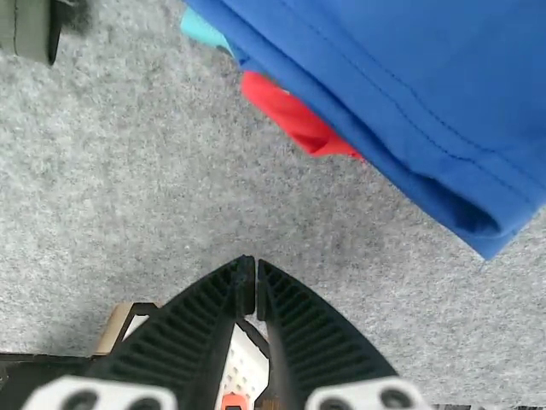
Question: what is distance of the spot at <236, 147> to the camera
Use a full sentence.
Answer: The spot at <236, 147> sits 199 mm from the camera.

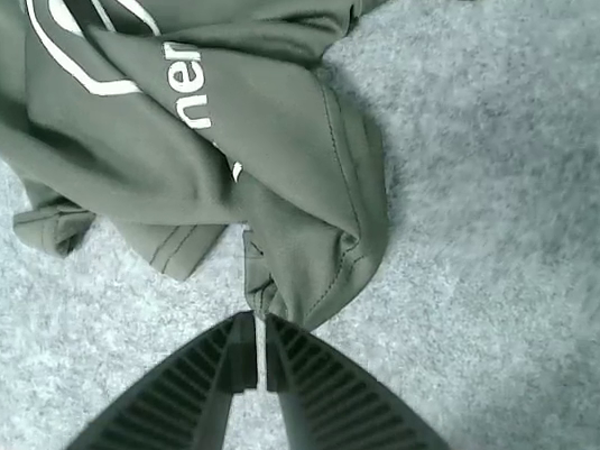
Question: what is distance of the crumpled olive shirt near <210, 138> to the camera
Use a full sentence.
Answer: The crumpled olive shirt near <210, 138> sits 171 mm from the camera.

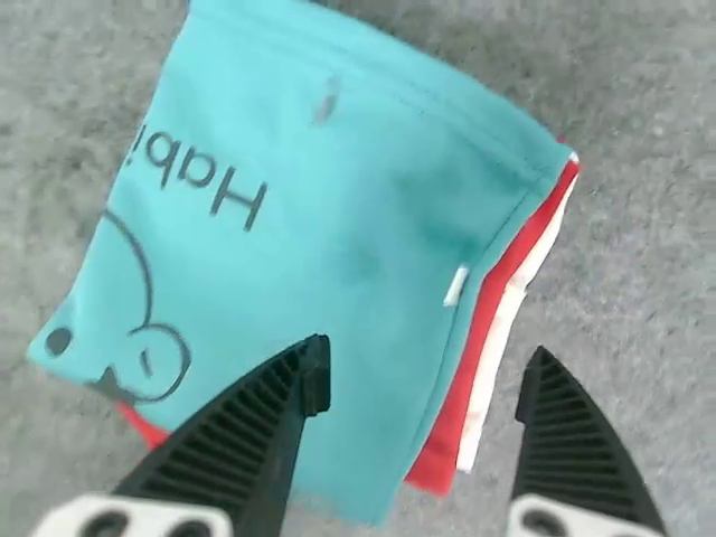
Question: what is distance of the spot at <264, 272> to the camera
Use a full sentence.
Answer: The spot at <264, 272> sits 192 mm from the camera.

